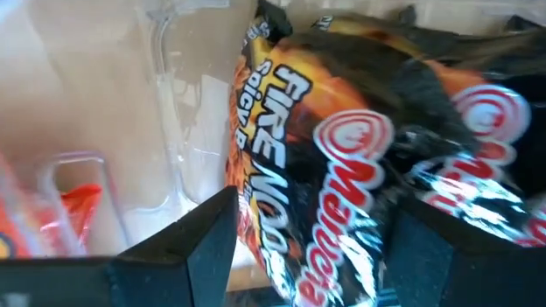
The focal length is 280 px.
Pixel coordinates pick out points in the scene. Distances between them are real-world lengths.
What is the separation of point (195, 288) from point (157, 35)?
122mm

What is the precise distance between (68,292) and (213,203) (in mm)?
52

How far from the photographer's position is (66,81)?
142mm

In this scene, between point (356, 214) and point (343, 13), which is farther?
point (343, 13)

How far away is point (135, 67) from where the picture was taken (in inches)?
5.67

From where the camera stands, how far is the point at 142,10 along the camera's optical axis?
131 mm

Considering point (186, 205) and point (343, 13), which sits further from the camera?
point (186, 205)

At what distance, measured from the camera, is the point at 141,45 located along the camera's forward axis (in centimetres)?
13.9

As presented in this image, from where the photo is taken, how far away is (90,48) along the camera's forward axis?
5.36 inches

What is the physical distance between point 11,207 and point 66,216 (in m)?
0.027

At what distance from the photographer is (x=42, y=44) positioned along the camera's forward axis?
0.433 ft

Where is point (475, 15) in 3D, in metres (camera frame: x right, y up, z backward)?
(0.111, 0.076, -0.156)

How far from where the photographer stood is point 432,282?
0.068 meters

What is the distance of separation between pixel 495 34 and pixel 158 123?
19.9 centimetres

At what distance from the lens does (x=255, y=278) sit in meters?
0.241

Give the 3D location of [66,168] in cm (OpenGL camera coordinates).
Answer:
(-12.3, -0.9, -16.7)

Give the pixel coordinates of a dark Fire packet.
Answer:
(359, 162)

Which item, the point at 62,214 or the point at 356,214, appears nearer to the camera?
the point at 356,214
